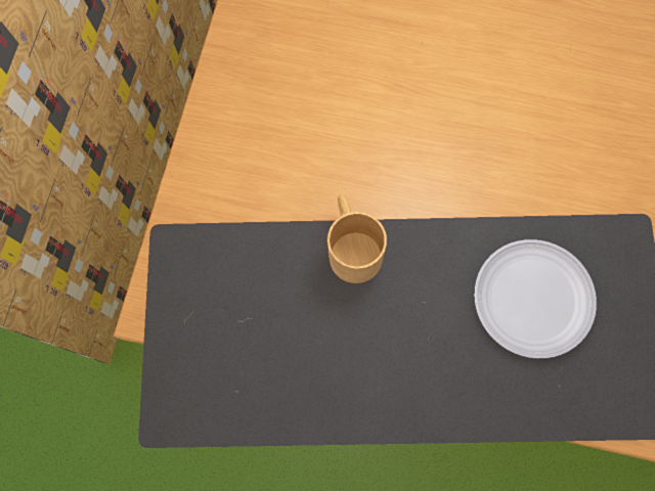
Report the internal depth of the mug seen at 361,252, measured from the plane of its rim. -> 3.0 in
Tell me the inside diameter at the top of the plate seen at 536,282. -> 5.7 in
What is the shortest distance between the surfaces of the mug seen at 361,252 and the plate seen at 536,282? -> 4.8 in
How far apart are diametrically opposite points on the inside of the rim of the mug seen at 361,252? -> 2.6 in
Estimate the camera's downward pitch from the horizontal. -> 74°
